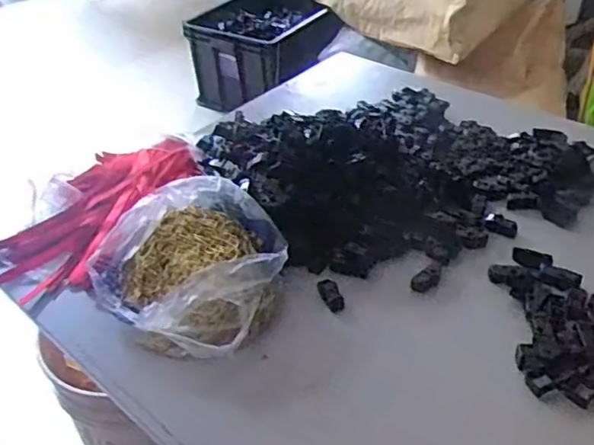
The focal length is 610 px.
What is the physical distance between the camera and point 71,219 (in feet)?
2.675

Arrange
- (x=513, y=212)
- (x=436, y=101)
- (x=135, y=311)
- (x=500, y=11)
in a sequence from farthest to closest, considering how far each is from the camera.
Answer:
(x=500, y=11) → (x=436, y=101) → (x=513, y=212) → (x=135, y=311)

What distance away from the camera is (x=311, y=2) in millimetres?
2102

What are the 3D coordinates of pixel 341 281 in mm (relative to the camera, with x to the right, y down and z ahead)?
(52, 68, 707)

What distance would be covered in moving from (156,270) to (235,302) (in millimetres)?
133

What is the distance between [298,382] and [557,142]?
0.529 metres

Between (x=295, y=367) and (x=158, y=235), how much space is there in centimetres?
23.1

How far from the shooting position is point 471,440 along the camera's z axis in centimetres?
56.6

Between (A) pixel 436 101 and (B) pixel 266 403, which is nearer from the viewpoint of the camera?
(B) pixel 266 403

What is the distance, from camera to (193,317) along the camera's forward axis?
63.8 cm

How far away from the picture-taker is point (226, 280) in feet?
2.137

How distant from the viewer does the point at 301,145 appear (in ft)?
2.541

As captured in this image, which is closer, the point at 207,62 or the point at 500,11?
the point at 500,11

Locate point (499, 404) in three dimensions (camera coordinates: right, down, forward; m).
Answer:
(0.191, 0.172, 0.575)

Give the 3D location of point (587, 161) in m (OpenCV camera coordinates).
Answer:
(0.399, -0.083, 0.837)

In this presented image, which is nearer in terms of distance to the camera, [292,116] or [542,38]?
[292,116]

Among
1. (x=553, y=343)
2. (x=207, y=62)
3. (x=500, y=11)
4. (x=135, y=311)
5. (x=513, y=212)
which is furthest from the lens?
(x=207, y=62)

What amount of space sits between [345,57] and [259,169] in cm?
47.1

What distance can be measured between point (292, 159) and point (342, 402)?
300 millimetres

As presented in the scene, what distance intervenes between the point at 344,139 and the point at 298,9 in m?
1.401

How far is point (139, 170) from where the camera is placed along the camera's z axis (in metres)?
0.871

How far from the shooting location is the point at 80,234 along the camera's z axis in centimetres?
80.3

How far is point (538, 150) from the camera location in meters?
0.876
